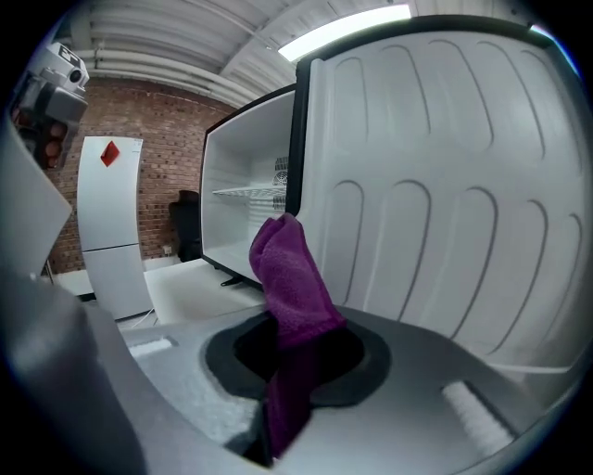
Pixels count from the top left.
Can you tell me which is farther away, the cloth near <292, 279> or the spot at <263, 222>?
the spot at <263, 222>

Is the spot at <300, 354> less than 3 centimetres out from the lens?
no

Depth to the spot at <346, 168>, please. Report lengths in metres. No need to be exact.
approx. 0.13 metres

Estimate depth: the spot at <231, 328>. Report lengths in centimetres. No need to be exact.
approx. 6 centimetres

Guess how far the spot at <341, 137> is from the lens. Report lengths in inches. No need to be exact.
approx. 5 inches

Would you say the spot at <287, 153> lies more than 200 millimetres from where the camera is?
yes

